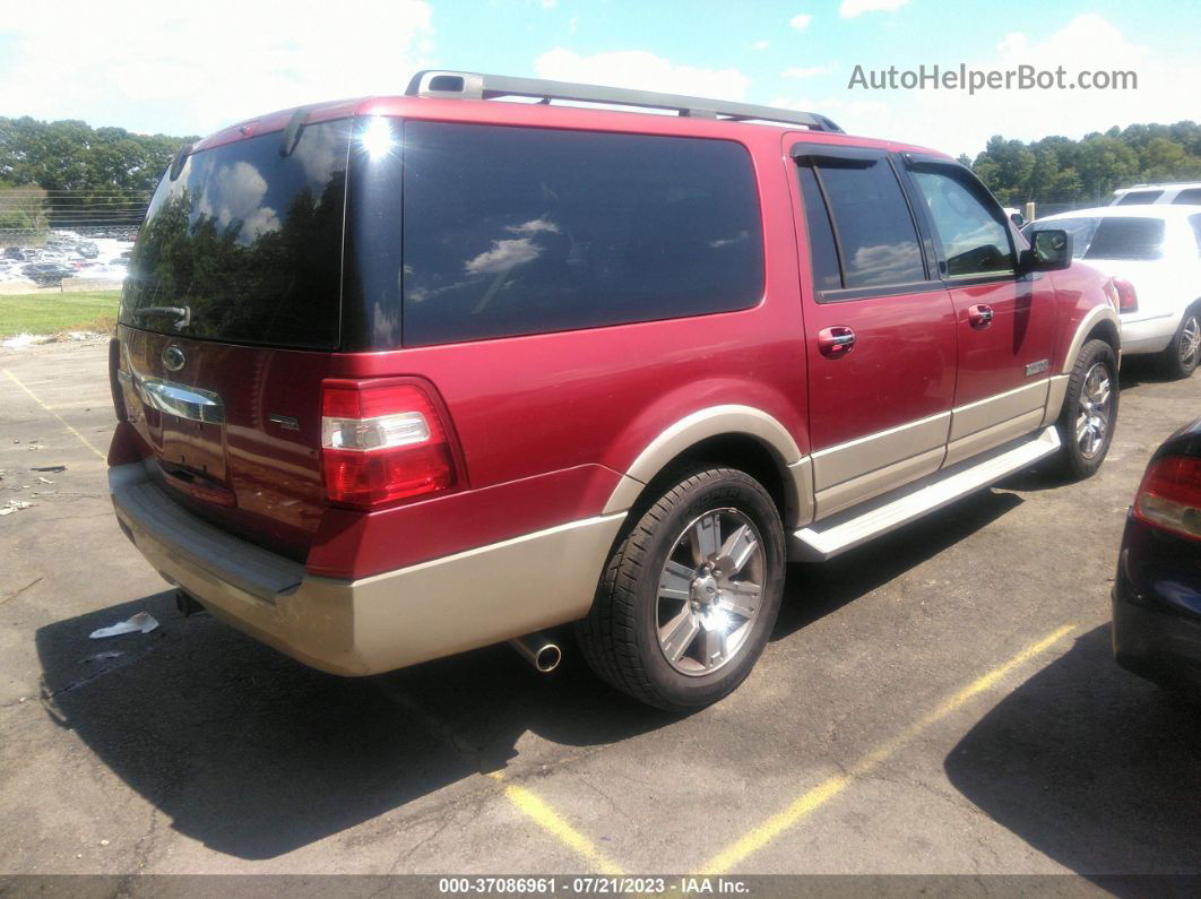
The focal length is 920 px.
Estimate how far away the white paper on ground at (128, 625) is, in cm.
411.3
